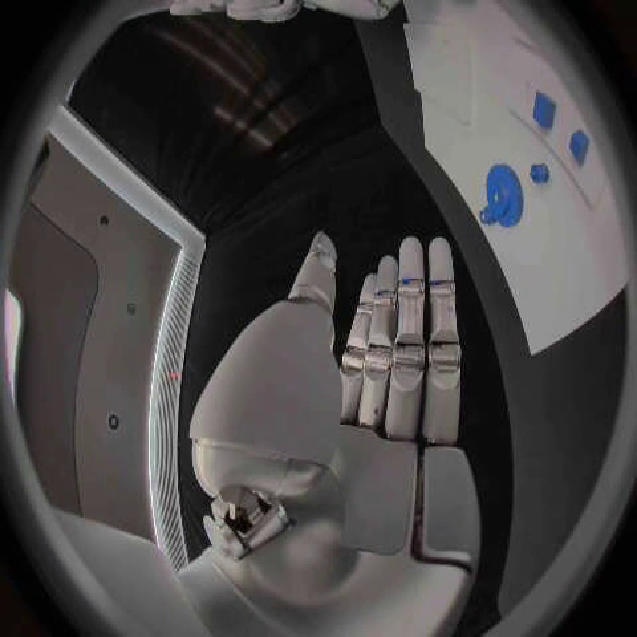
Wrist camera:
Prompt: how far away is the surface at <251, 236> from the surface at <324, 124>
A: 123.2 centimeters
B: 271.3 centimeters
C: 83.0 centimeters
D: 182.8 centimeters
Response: C

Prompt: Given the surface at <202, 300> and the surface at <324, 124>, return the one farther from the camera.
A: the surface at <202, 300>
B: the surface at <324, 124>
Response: A

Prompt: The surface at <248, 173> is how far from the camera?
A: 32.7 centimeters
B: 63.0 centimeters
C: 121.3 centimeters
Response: C

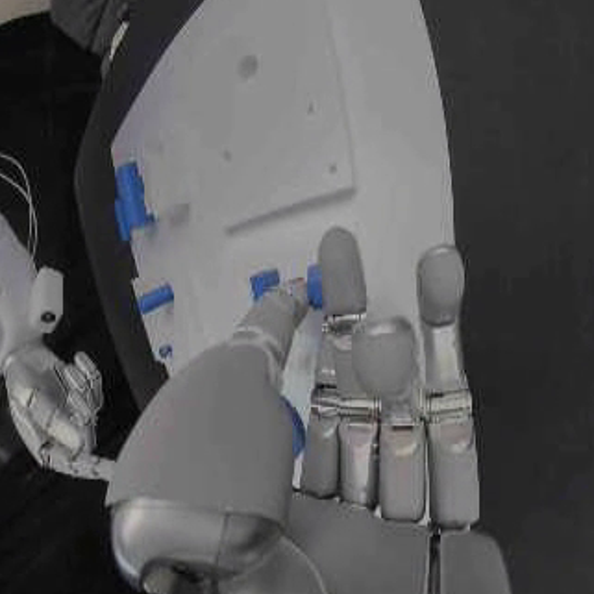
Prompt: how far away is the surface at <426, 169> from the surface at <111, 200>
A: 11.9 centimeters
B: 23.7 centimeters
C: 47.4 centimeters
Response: C

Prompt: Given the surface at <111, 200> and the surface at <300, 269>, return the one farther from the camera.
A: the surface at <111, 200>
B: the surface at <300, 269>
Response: A

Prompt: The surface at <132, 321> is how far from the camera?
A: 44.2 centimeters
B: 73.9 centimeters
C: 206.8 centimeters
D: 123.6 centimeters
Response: A

